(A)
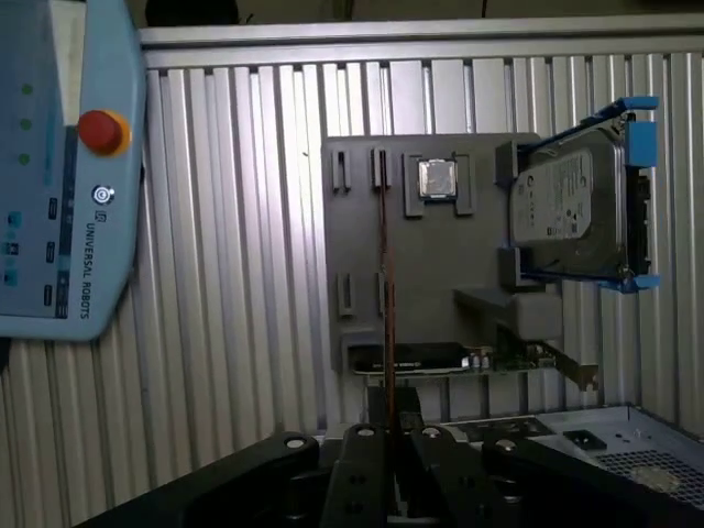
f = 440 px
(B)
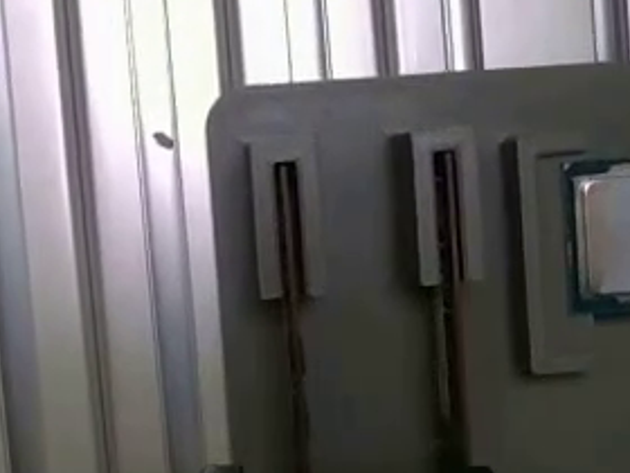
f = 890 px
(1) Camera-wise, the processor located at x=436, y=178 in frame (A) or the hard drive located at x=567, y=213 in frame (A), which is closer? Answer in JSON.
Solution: {"result": "hard drive"}
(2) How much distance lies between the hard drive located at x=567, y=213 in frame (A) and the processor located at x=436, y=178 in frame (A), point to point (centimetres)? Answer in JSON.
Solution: {"result_cm": 11.7}
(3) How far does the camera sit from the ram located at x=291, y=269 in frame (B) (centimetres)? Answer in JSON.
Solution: {"result_cm": 20.9}
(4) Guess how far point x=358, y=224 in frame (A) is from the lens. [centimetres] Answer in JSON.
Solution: {"result_cm": 39.4}
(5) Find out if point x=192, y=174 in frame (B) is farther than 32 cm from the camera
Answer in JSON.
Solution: {"result": false}
